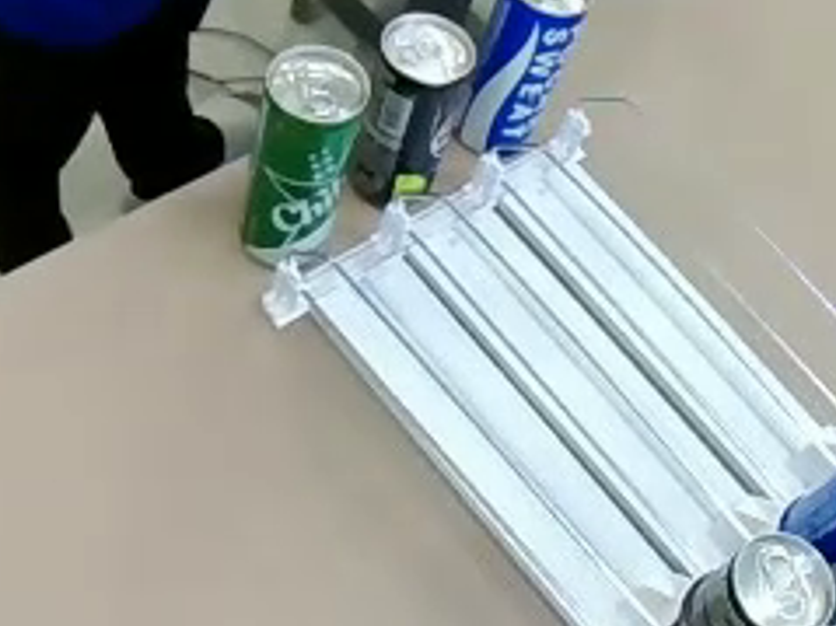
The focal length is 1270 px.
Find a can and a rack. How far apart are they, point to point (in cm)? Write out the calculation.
Can: pixel (320, 89), depth ≈ 60.9 cm
Rack: pixel (599, 414), depth ≈ 71.2 cm
Offset across the image ≈ 21.8 cm
Depth offset = 71.2 - 60.9 = 10.3 cm
Distance = √(offset across the image² + depth offset²) = √(21.8² + 10.3²) = 24.1 cm
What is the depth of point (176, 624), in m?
0.606
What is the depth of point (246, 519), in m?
0.639
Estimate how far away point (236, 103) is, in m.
1.891
